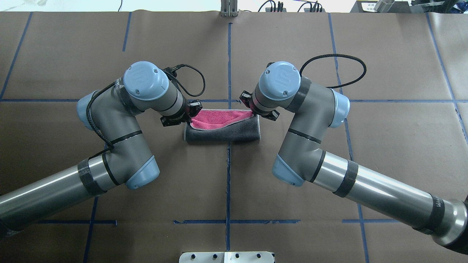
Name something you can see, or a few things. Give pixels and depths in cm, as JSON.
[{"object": "aluminium frame post", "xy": [229, 8], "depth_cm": 99.2}, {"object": "black tray", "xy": [364, 6], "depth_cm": 110.2}]
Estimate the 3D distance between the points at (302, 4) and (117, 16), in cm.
80.0
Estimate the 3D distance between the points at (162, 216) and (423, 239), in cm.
76.9
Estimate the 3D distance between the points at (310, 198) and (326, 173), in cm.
30.0
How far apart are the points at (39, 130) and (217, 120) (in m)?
0.596
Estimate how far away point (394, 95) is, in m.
0.908
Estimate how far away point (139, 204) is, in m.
0.769
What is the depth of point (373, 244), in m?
0.738
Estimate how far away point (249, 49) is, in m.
0.980
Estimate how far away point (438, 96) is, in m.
0.904
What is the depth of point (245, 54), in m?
0.972
